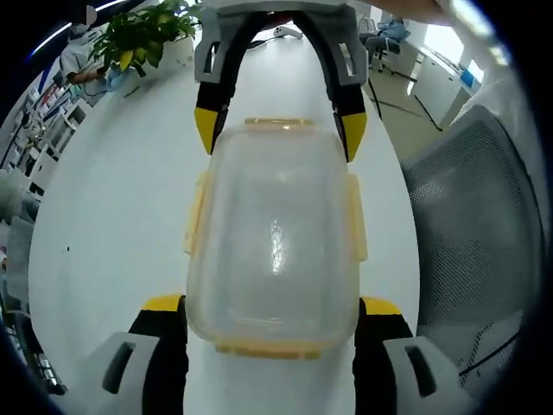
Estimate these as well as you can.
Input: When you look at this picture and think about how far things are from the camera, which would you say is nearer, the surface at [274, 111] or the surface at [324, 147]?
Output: surface at [324, 147]
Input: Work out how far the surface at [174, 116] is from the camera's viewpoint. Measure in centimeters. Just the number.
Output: 27.8
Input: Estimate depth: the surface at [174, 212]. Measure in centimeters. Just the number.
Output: 19.9
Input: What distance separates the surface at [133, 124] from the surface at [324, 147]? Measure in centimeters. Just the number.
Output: 42.4
